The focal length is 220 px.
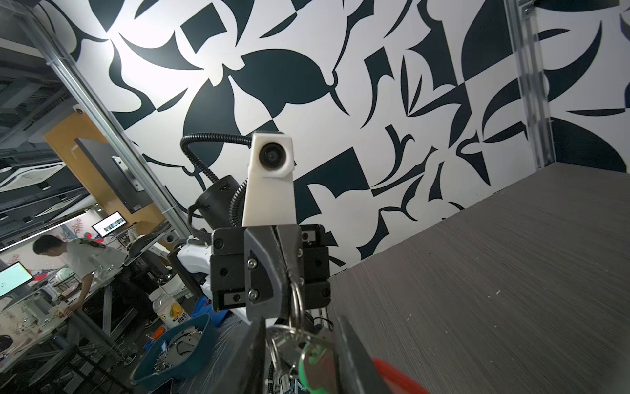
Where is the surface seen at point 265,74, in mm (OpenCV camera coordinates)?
(-91, -303, 571)

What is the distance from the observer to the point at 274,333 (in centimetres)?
13.0

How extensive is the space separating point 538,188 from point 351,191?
461 millimetres

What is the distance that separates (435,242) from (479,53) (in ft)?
1.548

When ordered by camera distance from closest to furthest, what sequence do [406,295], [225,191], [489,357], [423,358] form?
1. [225,191]
2. [489,357]
3. [423,358]
4. [406,295]

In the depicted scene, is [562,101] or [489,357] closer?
[489,357]

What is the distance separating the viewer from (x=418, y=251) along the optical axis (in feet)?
1.906

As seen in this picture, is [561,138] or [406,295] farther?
[561,138]

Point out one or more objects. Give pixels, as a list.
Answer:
- split rings (296, 303)

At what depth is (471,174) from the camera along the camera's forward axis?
26.22 inches

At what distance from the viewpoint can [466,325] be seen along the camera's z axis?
388mm

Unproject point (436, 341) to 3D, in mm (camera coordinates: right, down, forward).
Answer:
(243, 237, 393)

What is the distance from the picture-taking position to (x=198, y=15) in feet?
1.735

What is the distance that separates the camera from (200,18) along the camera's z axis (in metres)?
0.531

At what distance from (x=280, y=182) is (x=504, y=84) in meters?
0.748

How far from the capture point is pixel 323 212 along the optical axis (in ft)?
2.277

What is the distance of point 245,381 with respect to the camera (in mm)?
63

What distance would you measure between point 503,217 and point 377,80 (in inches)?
17.57
